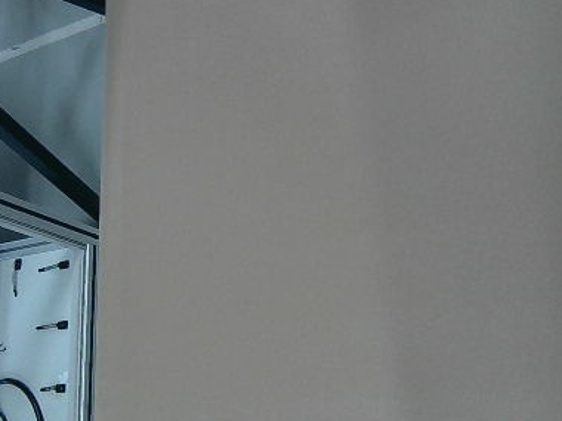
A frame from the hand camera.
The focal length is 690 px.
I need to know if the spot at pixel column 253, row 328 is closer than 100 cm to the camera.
Yes.
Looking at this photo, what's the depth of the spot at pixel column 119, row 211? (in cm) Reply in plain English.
Along the camera's viewing axis, the spot at pixel column 119, row 211 is 51 cm out.
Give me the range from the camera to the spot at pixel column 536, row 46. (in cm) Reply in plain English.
The spot at pixel column 536, row 46 appears at a camera distance of 42 cm.
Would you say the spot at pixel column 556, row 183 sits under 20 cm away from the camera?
No.
